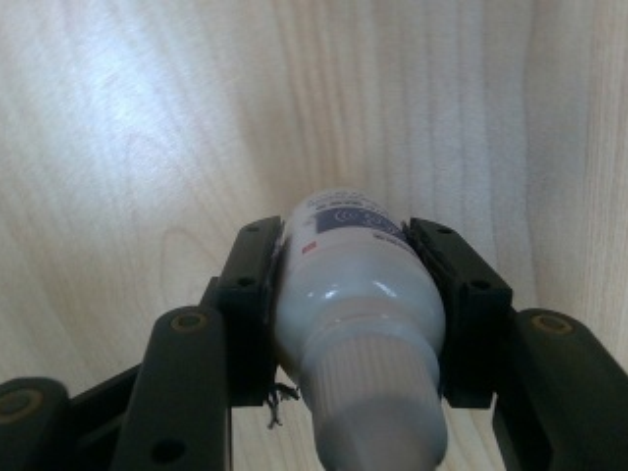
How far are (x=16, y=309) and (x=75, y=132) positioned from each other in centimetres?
6.4

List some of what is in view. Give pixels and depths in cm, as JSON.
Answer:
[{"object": "small white bottle", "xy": [356, 295], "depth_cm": 7.2}]

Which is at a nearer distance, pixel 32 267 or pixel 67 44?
pixel 67 44

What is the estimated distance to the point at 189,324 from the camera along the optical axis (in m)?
0.072

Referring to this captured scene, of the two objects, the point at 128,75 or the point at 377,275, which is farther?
the point at 128,75

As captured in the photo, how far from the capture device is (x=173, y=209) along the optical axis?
0.127m

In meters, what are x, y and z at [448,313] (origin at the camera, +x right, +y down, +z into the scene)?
(0.025, 0.014, 0.079)

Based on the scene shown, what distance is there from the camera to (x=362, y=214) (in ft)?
0.291

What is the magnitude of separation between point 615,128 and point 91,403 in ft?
0.512

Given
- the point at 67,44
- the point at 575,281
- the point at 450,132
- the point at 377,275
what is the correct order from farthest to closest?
the point at 575,281 > the point at 450,132 > the point at 67,44 > the point at 377,275

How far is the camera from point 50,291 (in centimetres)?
13.3

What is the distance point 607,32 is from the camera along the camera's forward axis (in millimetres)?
121

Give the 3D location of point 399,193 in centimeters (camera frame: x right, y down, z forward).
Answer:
(2.6, -1.3, 13.3)

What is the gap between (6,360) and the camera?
0.466 feet

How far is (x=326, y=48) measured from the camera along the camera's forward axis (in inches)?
4.46

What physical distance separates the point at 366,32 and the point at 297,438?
0.496ft

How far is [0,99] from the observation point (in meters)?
0.108
